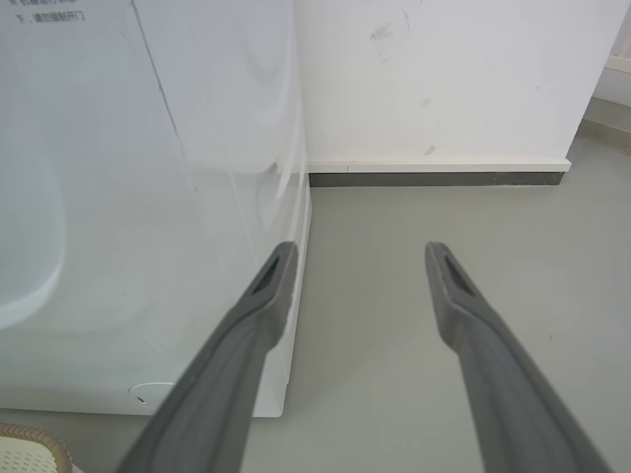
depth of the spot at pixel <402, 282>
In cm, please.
About 61.7 cm.

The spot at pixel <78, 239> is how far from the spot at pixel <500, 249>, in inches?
Best guess: 27.5 in.

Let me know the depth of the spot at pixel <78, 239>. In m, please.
Approximately 0.224 m.

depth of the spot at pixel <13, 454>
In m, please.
Estimated at 0.353 m.

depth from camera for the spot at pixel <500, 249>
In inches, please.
The depth is 25.8 in.

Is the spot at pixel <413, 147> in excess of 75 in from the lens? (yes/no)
no

